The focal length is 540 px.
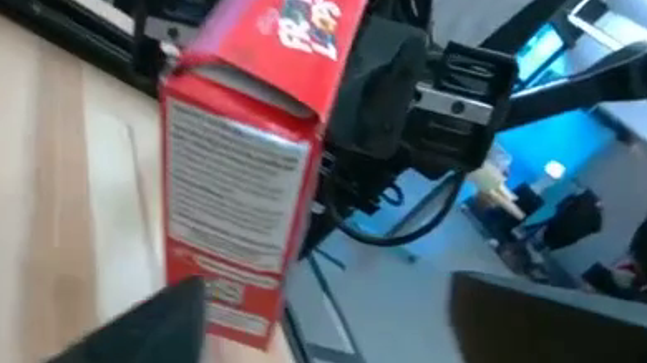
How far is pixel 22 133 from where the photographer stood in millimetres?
316

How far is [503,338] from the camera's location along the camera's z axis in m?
0.085

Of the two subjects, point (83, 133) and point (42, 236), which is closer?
point (42, 236)

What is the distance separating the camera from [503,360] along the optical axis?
3.34 inches

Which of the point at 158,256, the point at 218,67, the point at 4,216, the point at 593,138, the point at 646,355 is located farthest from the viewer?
the point at 593,138

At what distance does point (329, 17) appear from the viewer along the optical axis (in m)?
0.154

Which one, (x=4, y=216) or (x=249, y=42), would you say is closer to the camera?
(x=249, y=42)

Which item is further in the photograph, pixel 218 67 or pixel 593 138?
pixel 593 138

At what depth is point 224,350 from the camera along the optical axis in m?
0.308

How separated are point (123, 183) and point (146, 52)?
0.117 metres

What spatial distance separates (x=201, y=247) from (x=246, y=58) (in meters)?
0.062

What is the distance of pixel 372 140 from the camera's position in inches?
10.02

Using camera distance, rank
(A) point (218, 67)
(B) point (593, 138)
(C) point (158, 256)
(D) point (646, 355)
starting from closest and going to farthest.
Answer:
(D) point (646, 355)
(A) point (218, 67)
(C) point (158, 256)
(B) point (593, 138)

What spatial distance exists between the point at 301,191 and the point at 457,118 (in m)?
0.152

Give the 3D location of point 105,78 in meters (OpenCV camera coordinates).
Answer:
(-0.188, -0.089, 0.452)

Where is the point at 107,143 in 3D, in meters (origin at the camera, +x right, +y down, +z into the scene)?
(-0.157, -0.028, 0.377)

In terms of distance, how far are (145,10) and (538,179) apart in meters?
3.981

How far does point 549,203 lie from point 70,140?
12.909 feet

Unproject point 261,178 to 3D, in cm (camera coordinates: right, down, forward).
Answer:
(-1.7, -0.1, 14.0)

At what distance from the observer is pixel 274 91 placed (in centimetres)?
13.2

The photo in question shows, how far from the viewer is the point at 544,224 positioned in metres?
3.858

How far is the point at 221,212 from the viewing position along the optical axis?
0.496 feet

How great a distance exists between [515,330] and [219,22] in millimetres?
104
